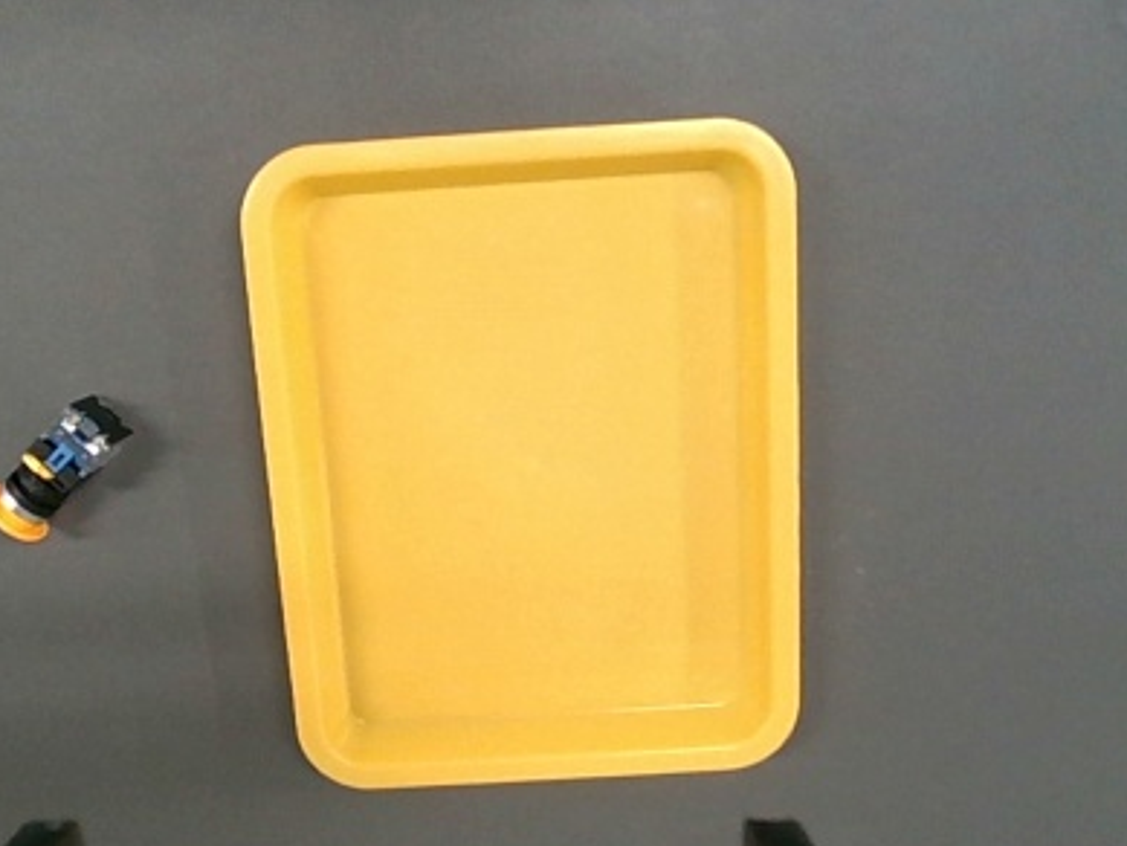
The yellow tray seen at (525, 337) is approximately 26.4cm in width.
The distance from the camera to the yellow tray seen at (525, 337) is 57.4cm.
